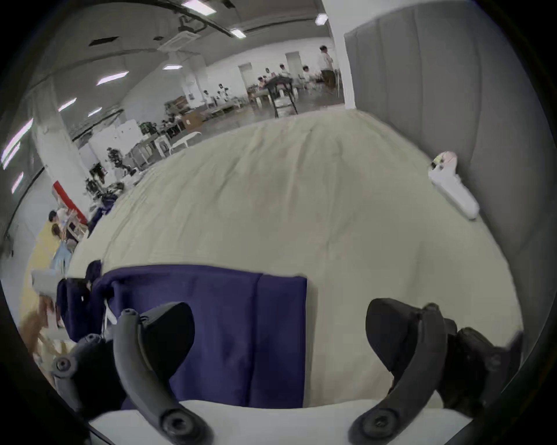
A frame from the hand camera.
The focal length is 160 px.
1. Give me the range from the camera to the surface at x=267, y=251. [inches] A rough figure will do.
about 8in
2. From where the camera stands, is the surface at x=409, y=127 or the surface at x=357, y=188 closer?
the surface at x=357, y=188
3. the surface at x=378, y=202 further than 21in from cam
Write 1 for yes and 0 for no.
0
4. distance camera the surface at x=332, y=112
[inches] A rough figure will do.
about 23in
